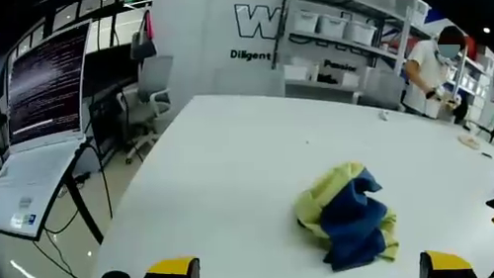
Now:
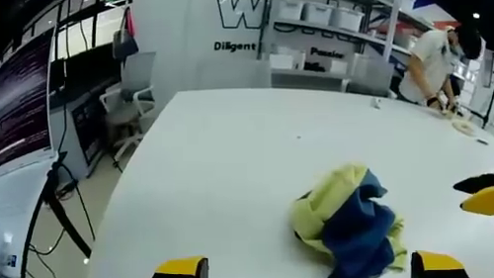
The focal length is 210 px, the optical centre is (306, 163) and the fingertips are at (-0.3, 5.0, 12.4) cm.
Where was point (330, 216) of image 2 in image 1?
[327, 203]
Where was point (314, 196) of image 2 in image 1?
[315, 187]
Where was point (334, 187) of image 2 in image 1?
[333, 180]
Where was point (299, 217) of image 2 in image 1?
[302, 204]
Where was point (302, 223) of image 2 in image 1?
[304, 209]
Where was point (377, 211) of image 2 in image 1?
[370, 203]
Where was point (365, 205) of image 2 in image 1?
[358, 196]
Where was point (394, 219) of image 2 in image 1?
[386, 213]
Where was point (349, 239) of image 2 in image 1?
[343, 225]
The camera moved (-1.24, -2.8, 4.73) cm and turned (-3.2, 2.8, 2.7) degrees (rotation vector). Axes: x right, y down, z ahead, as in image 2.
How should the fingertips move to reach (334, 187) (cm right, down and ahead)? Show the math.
In image 1: (333, 180)
Lens distortion: small
Corrected for the turn = (333, 180) rotated by (3.2, -2.8, -2.7) degrees = (323, 167)
Shift in y = 167 - 187 = -20 px
Pixels from centre = 167 - 163 = 4 px
Depth = (focal length * move down - pixels from centre * move ahead) / shift = (210 * (-2.8) - 4 * 4.73) / (-20) = (-588 - 18.92) / (-20) = -606.92 / (-20) = 30.3 cm
Right of the camera = (x - centre x) * depth / focal length = (334 - 306) * 30.3 / 210 = 4.0 cm
Down from the camera = (y - centre y) * depth / focal length = (187 - 163) * 30.3 / 210 = 3.5 cm
Offset = (right, down, depth) - fingertips = (4.0, 3.5, 30.3) - (-0.3, 5.0, 12.4) = (4.3, -1.5, 17.9) cm
Between the fingers? no
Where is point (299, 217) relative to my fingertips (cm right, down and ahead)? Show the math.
In image 1: (302, 204)
Lens distortion: small
Corrected for the turn = (302, 204) rotated by (3.2, -2.8, -2.7) degrees = (293, 192)
Shift in y = 192 - 217 = -25 px
Pixels from centre = 192 - 163 = 29 px
Depth = (focal length * move down - pixels from centre * move ahead) / shift = (210 * (-2.8) - 29 * 4.73) / (-25) = (-588 - 137.17) / (-25) = -725.17 / (-25) = 29.0 cm
Right of the camera ≈ -0.9 cm
Down from the camera ≈ 7.6 cm
Offset = (right, down, depth) - fingertips = (-0.9, 7.6, 29.0) - (-0.3, 5.0, 12.4) = (-0.6, 2.6, 16.6) cm
Between the fingers? no
